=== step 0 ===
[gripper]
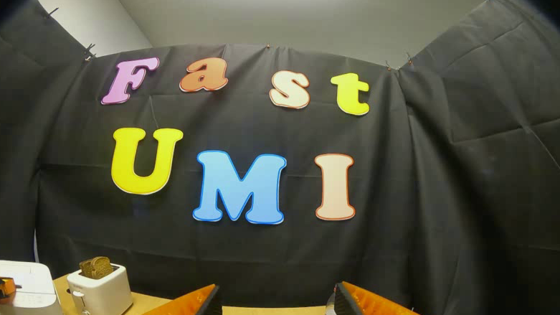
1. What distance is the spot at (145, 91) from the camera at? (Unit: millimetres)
Approx. 1014 mm
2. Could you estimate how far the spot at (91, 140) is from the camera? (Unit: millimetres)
Approx. 875 mm
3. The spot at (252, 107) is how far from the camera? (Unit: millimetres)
Approx. 1069 mm
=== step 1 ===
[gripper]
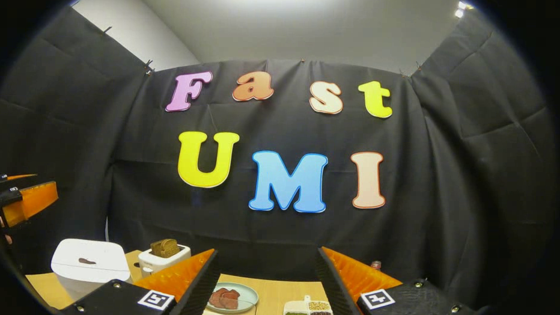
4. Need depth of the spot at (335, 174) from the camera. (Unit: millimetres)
Approx. 944 mm
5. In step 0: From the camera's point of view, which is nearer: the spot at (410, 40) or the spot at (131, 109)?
The spot at (131, 109)
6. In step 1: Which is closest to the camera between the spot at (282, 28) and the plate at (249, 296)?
The plate at (249, 296)
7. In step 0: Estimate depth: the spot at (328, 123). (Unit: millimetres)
Approx. 1090 mm
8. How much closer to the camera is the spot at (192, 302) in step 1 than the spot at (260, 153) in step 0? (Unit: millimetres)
936 mm
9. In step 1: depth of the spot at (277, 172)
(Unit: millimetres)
Approx. 961 mm
